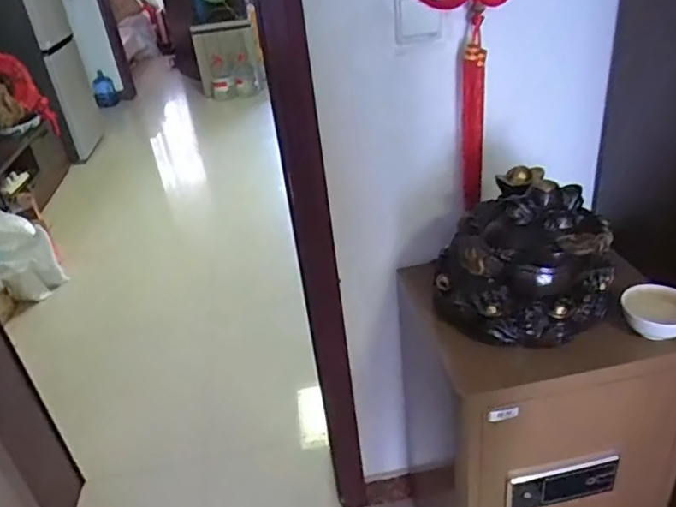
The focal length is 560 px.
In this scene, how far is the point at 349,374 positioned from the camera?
1449mm

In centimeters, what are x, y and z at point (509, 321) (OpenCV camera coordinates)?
(28.9, 11.5, 94.6)

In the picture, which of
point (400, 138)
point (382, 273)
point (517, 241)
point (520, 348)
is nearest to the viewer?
point (517, 241)

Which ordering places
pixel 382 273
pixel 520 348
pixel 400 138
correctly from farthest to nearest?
pixel 382 273 → pixel 400 138 → pixel 520 348

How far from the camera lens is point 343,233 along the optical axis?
127.9 centimetres

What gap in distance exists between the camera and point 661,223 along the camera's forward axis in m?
1.08

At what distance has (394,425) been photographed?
59.89 inches

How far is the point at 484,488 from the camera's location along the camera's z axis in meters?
1.07

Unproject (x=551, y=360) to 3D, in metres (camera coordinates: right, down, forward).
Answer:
(0.377, 0.188, 0.991)

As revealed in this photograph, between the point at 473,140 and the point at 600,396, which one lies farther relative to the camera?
the point at 473,140

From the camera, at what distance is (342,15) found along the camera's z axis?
988mm

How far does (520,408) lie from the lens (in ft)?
3.05

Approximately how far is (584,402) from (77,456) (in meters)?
1.47

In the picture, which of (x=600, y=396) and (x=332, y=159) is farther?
(x=332, y=159)

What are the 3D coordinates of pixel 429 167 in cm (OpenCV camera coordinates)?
(18.7, -17.5, 114.1)

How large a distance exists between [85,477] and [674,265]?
1.69 metres

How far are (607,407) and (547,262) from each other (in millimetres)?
291

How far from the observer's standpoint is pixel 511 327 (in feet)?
3.12

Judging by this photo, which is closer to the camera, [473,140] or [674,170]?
[674,170]

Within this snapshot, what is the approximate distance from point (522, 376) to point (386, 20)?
68.1 centimetres

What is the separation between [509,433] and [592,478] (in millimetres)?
196

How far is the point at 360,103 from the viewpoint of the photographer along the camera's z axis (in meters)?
1.12

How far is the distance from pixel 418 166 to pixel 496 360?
41.2 cm
